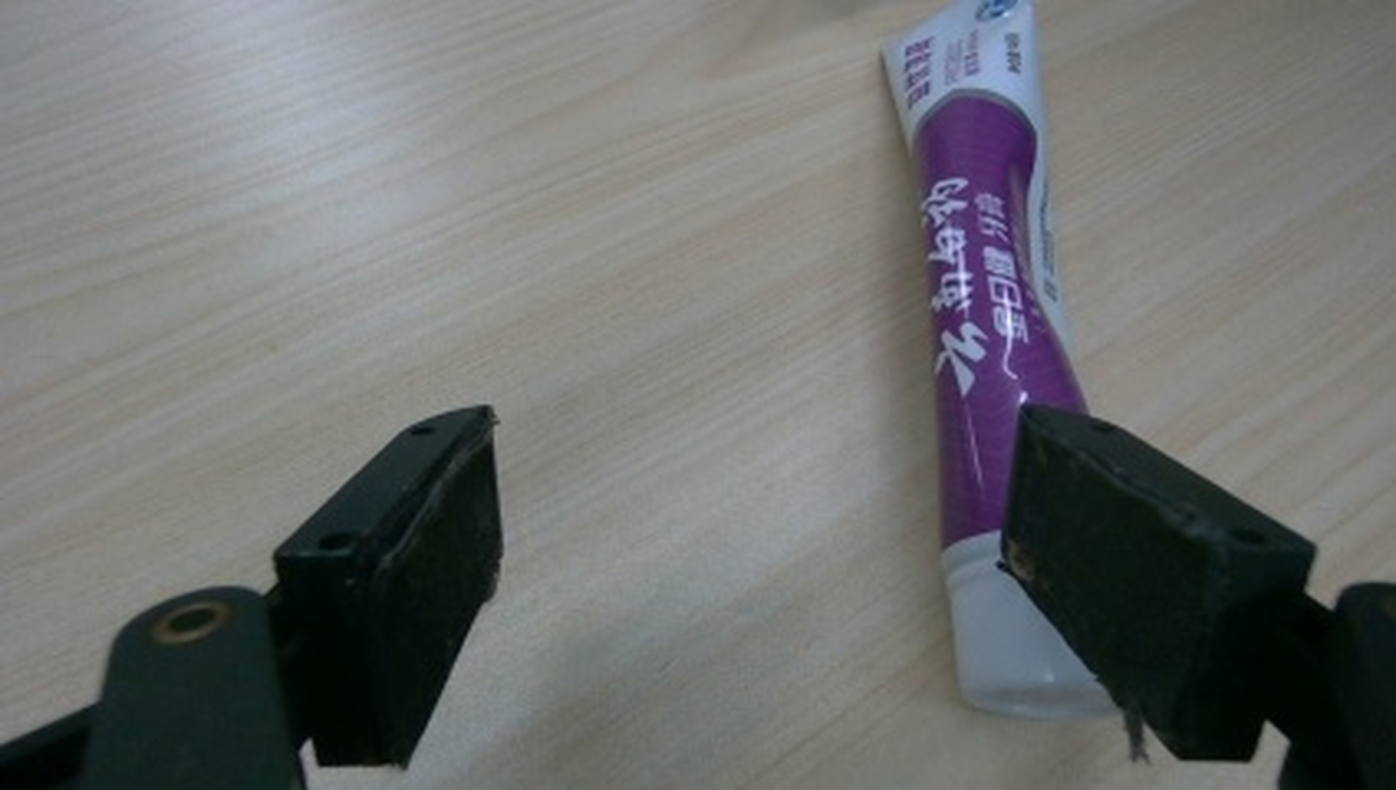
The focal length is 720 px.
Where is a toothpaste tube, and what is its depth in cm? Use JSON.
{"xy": [963, 64], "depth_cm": 18.1}
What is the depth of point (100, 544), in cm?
13.3
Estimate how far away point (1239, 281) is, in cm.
17.7
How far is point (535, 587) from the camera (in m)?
0.131
